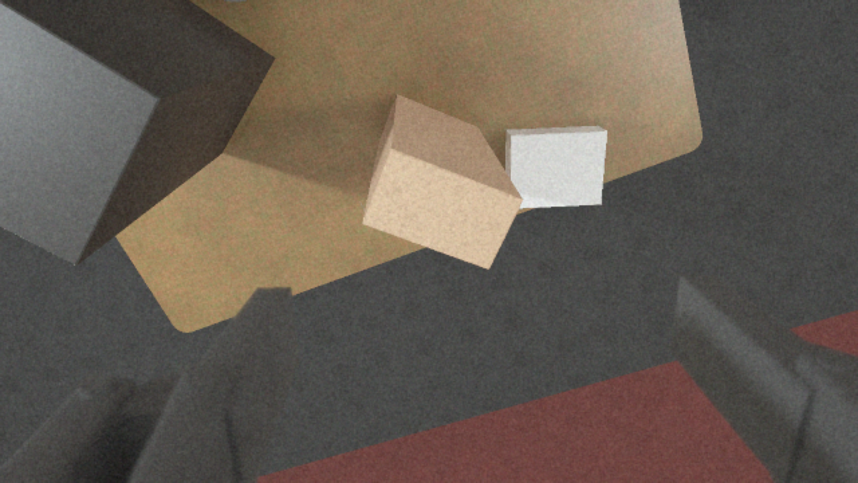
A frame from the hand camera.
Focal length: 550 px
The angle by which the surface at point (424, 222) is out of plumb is 90 deg.
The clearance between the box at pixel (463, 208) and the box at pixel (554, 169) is 1.0 inches.
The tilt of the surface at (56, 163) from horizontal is 0 deg.
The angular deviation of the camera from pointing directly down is 23 deg.
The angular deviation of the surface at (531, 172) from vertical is 90 deg.
